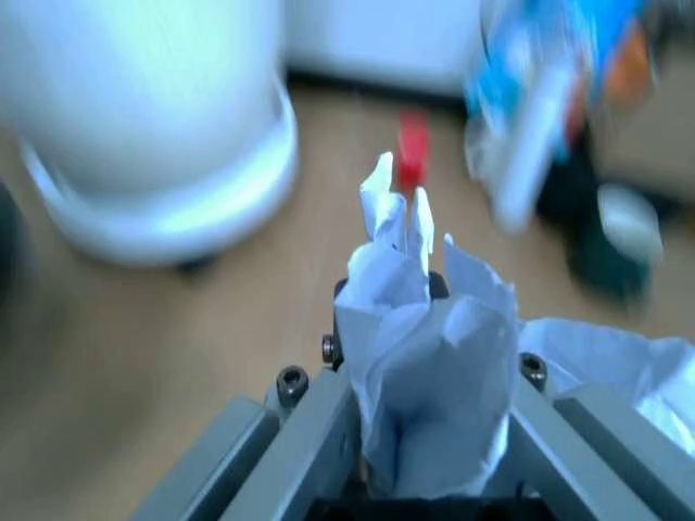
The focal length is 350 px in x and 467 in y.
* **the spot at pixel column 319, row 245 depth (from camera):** 63 centimetres
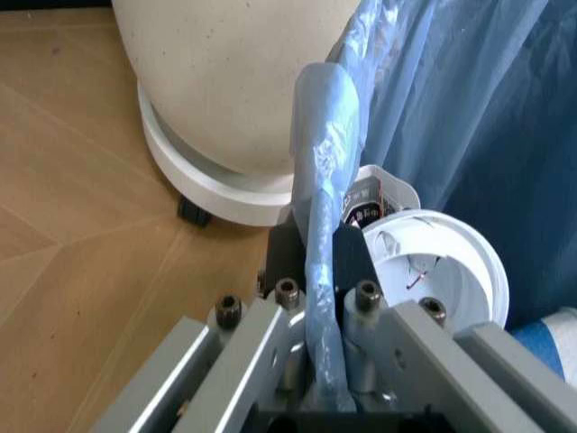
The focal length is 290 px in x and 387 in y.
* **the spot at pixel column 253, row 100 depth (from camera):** 30 centimetres
